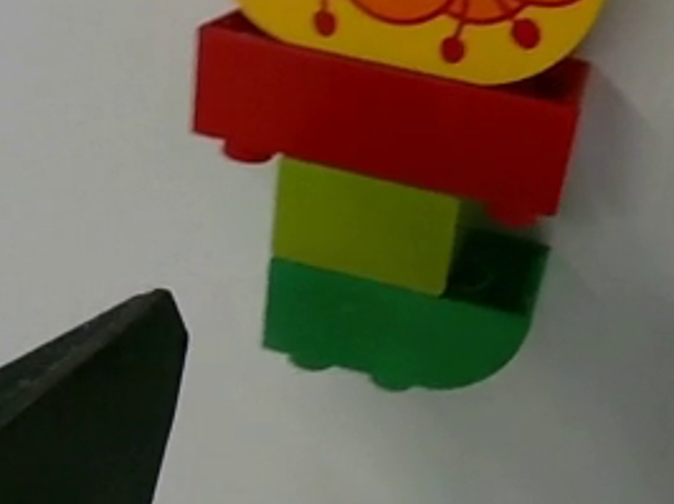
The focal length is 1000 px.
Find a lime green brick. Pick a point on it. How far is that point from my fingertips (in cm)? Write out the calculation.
Where the fingertips would meet: at (443, 325), depth: about 14.9 cm
Lime green brick: at (345, 224), depth: about 17.0 cm
Ahead = object depth - fingertip depth = 17.0 - 14.9 = 2.1 cm
Right of the fingertips: about -1.8 cm
Down from the fingertips: about -1.5 cm
Total distance = sqrt(ahead^2 + right^2 + down^2) = sqrt(2.1^2 + (-1.8)^2 + (-1.5)^2) = 3.1 cm
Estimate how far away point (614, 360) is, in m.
0.206
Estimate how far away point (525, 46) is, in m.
0.153
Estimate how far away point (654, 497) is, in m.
0.217
